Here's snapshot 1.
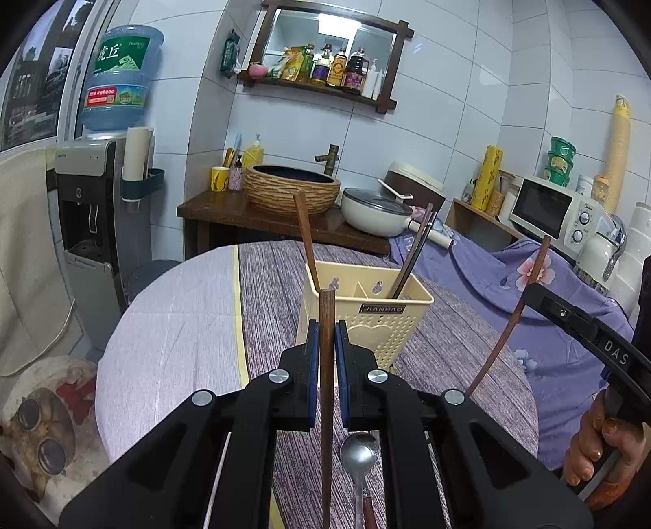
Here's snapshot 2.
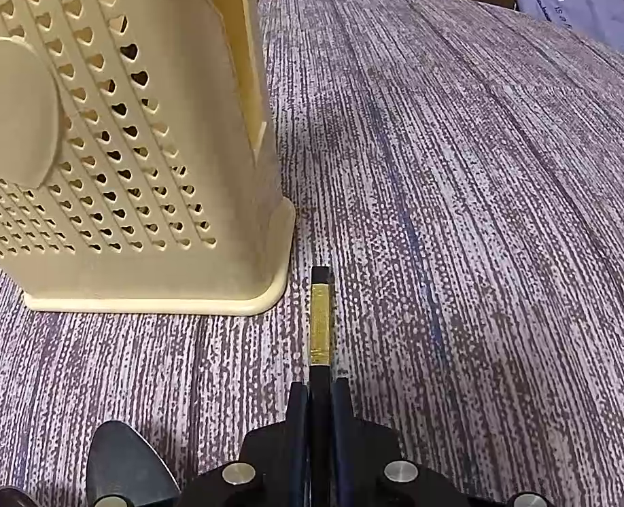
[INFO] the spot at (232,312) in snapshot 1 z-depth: 392 mm
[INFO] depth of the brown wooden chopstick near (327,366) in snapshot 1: 118 mm
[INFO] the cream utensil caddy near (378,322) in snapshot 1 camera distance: 262 mm
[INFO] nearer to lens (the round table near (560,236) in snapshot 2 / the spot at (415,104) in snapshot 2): the round table near (560,236) in snapshot 2
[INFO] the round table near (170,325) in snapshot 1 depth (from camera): 325 mm
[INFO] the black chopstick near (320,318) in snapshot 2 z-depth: 134 mm
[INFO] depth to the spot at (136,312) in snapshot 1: 320 mm
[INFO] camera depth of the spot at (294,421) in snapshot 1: 65 mm
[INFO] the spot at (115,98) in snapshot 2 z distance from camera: 86 mm
